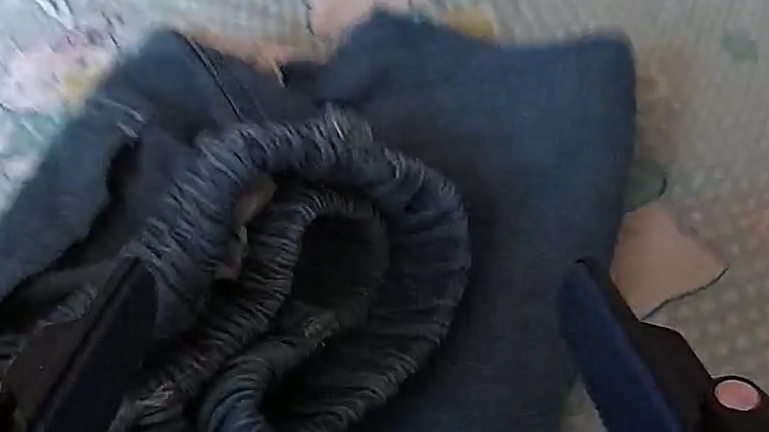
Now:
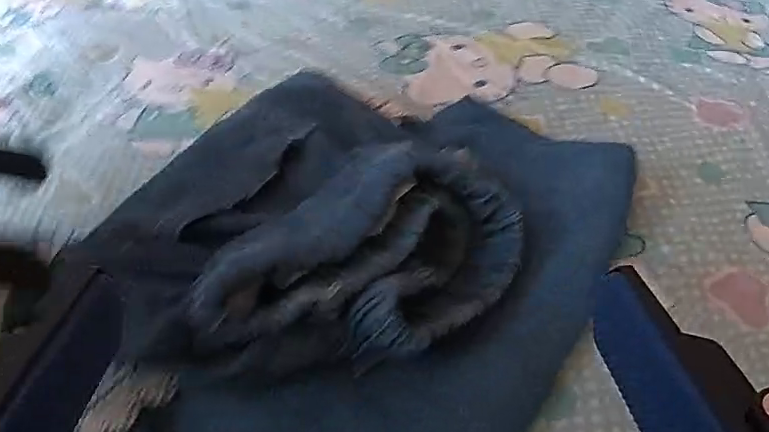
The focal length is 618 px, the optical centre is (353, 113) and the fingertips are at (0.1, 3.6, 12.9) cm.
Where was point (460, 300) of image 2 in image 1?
[386, 347]
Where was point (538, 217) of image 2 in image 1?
[496, 178]
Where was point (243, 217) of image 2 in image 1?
[71, 274]
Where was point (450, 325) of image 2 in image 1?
[366, 401]
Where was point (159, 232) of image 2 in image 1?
out of view
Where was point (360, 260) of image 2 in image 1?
[213, 325]
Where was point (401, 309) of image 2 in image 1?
[272, 403]
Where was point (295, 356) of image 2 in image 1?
out of view
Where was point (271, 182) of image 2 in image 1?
[104, 213]
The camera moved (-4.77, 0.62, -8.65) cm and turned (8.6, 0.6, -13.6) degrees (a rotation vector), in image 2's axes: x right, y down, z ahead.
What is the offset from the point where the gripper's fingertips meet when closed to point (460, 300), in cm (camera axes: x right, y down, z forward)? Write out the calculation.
Same point in image 1: (386, 347)
Lens distortion: small
Without the rotation = (386, 347) rotated by (-8.6, -0.6, 13.6) degrees = (310, 460)
Disparity in y = 460 - 300 = 160 px
Pixels from centre = 460 - 113 = 347 px
Depth = (focal length * move down - pixels from centre * move ahead) / disparity = (618 * 0.62 - 347 * (-8.65)) / 160 = (383.16 - (-3001.55)) / 160 = 3384.71 / 160 = 21.2 cm
Right of the camera ~ 3.8 cm
Down from the camera ~ 6.7 cm
Offset = (right, down, depth) - fingertips = (3.8, 6.7, 21.2) - (0.1, 3.6, 12.9) = (3.7, 3.1, 8.3) cm
Would closing now pinch that exact spot? no
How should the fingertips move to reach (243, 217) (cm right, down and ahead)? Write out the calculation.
Same point in image 1: (71, 274)
Lens distortion: too large to triangulate
Depth ~ 23.8 cm
Right of the camera = (x - centre x) * depth / focal length = (243 - 353) * 23.8 / 618 = -4.2 cm
Down from the camera = (y - centre y) * depth / focal length = (217 - 113) * 23.8 / 618 = 4.0 cm
Offset = (right, down, depth) - fingertips = (-4.2, 4.0, 23.8) - (0.1, 3.6, 12.9) = (-4.3, 0.4, 10.9) cm
Would closing now pinch that exact spot? no
